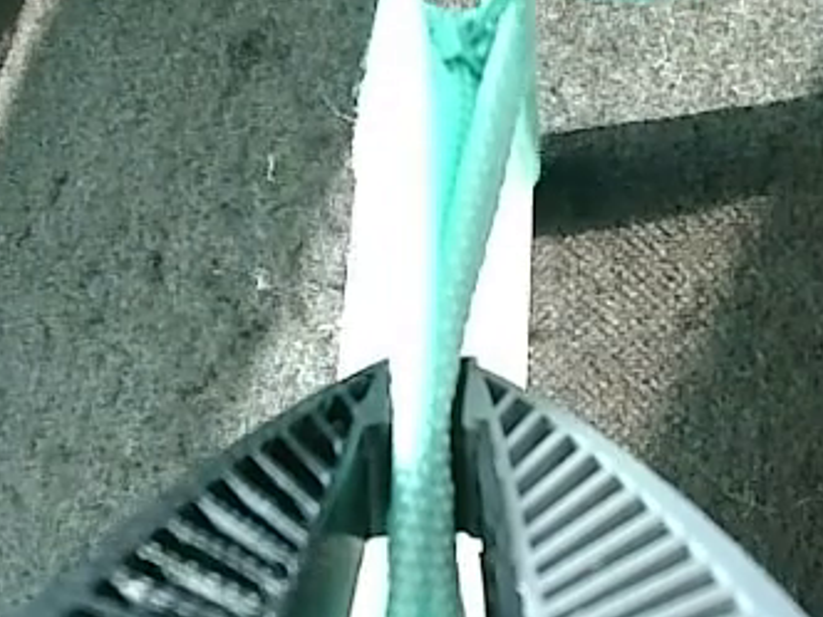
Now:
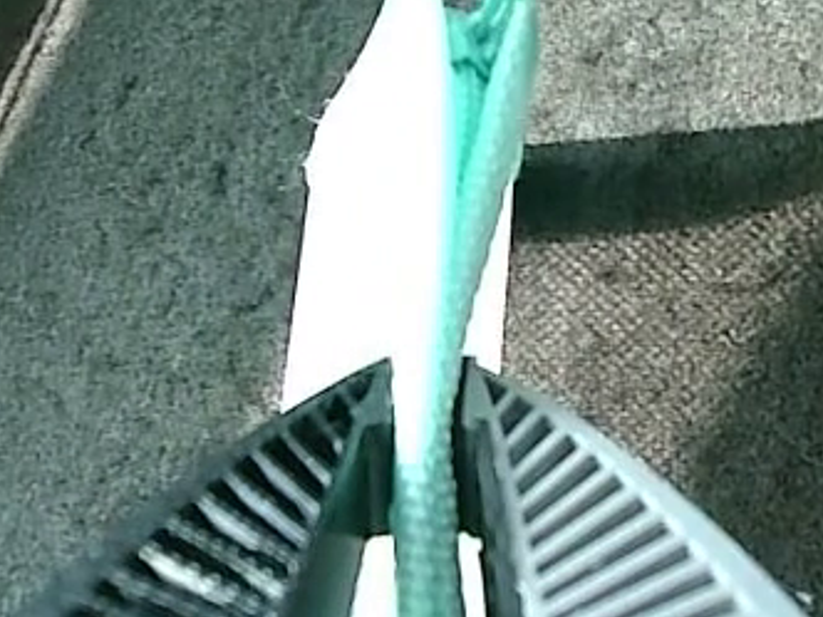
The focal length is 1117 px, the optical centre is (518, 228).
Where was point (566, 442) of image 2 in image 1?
on the gripper
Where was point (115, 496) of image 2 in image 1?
hidden
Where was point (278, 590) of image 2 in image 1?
on the gripper
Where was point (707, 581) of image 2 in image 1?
on the gripper
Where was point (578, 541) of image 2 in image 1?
on the gripper
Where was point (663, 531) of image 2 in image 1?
on the gripper
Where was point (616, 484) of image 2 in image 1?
on the gripper
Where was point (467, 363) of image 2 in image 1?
on the gripper
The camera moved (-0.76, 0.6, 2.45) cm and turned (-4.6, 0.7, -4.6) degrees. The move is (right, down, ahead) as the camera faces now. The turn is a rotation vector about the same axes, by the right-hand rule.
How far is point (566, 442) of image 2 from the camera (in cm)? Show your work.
Same point in image 1: it moves with the camera, so can't triangulate
Depth: about 11.6 cm
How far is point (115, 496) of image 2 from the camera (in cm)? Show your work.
Same point in image 1: hidden, so can't triangulate
Depth: about 23.0 cm
